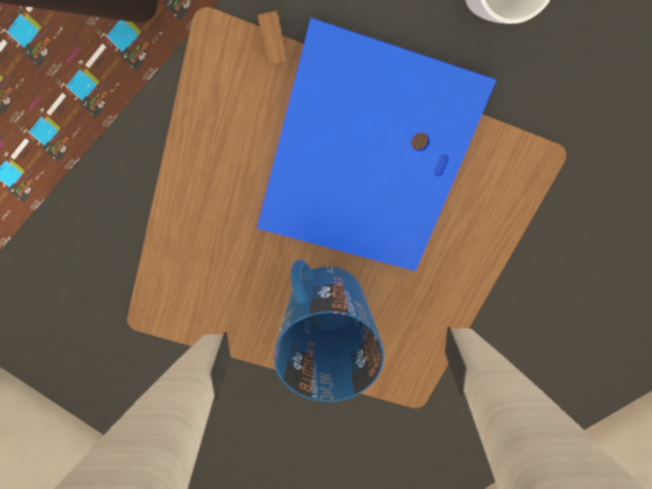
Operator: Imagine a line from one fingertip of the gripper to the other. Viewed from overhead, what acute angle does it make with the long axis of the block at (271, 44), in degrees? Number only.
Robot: 82
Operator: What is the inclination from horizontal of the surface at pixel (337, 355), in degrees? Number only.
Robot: 85
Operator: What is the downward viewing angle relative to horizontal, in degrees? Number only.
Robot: 67
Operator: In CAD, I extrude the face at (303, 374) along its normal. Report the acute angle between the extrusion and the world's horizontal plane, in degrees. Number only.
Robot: 5
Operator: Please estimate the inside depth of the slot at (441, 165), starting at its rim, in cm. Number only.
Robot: 0.4
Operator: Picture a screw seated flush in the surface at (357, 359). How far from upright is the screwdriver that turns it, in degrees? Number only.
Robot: 85
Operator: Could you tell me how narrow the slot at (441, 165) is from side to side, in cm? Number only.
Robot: 0.9
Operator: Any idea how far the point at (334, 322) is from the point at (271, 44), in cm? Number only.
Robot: 29.6
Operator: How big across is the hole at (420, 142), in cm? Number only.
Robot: 1.8
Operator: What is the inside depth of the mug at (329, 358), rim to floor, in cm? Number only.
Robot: 10.4
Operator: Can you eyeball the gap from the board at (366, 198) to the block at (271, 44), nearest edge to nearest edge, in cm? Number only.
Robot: 1.0
